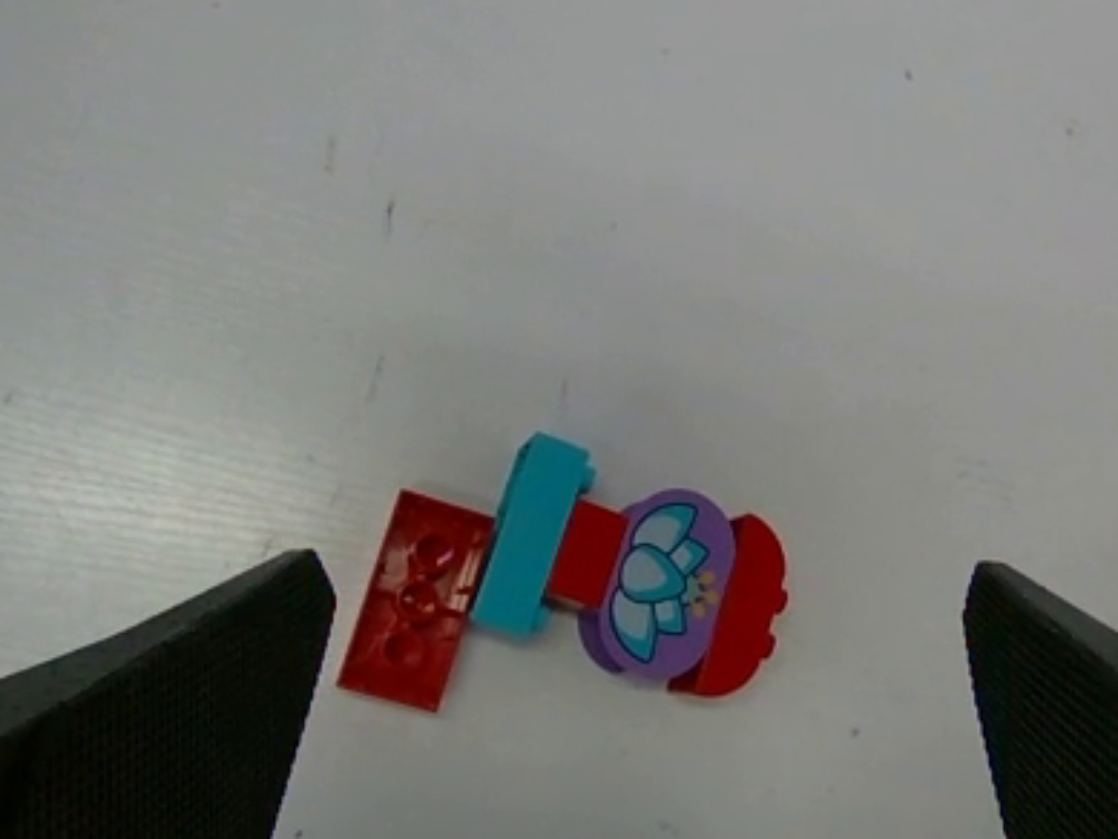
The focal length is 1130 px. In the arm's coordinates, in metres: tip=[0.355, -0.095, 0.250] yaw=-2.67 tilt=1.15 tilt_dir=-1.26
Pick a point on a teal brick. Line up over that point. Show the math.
Teal brick: at (538, 538)
Spot straight below the gripper: (441, 655)
Offset right in the image ≈ 0.027 m
Offset up in the image ≈ 0.037 m
Image right, in the arm's axes = (cos(yaw), sin(yaw)) = (cos(-2.67), sin(-2.67)) = (-0.891, -0.454)
Image up, in the arm's axes = (-sin(yaw), cos(yaw)) = (0.454, -0.891)
Move = offset right × image right + offset up × image up = 0.027 × (-0.891, -0.454) + 0.037 × (0.454, -0.891) = (-0.007, -0.045) m
New position = tip + move = (0.355, -0.095) + (-0.007, -0.045) = (0.348, -0.140) m
Distance to move = √((-0.007)² + (-0.045)²) = 0.046 m
Lined up to begin with (within 0.02 m)? 0.046 ≥ 0.02, so no
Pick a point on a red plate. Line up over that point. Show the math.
Red plate: at (423, 593)
Spot straight below the gripper: (441, 655)
Offset right in the image ≈ -0.007 m
Offset up in the image ≈ 0.019 m
Image right, in the arm's axes = (cos(yaw), sin(yaw)) = (cos(-2.67), sin(-2.67)) = (-0.891, -0.454)
Image up, in the arm's axes = (-sin(yaw), cos(yaw)) = (0.454, -0.891)
Move = offset right × image right + offset up × image up = -0.007 × (-0.891, -0.454) + 0.019 × (0.454, -0.891) = (0.015, -0.014) m
New position = tip + move = (0.355, -0.095) + (0.015, -0.014) = (0.370, -0.109) m
Distance to move = √(0.015² + (-0.014)²) = 0.021 m
Lined up to begin with (within 0.02 m)? 0.021 ≥ 0.02, so no
